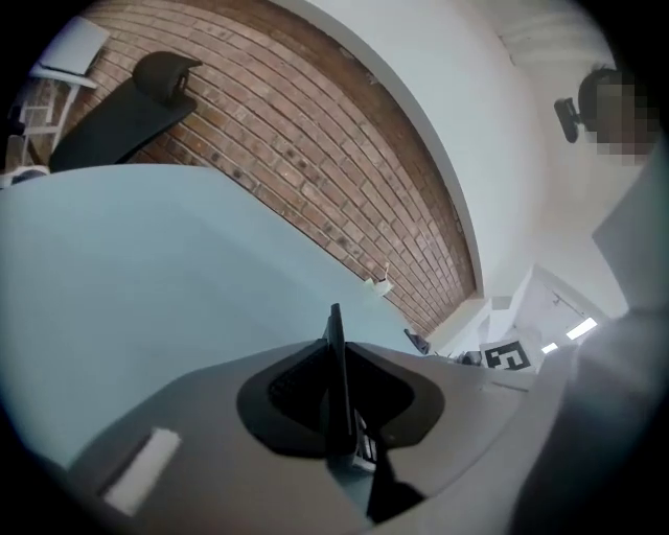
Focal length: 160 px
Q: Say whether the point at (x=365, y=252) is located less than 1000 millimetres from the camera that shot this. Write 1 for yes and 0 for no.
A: 1
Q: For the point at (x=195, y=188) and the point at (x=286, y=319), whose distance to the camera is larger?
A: The point at (x=195, y=188).
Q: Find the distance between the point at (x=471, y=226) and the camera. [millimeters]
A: 721 millimetres.
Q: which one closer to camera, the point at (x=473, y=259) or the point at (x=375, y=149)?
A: The point at (x=375, y=149).
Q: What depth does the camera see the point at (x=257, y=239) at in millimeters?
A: 325 millimetres.
